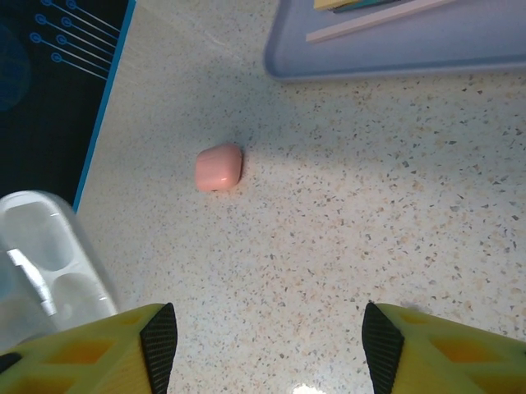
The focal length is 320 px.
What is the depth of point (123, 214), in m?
0.475
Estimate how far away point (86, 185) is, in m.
0.622
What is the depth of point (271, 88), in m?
0.305
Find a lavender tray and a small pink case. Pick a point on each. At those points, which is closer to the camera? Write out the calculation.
Lavender tray: at (394, 49), depth: about 21.9 cm
Small pink case: at (219, 168), depth: about 30.1 cm
Compare the depths: 21.9 < 30.1
Answer: lavender tray
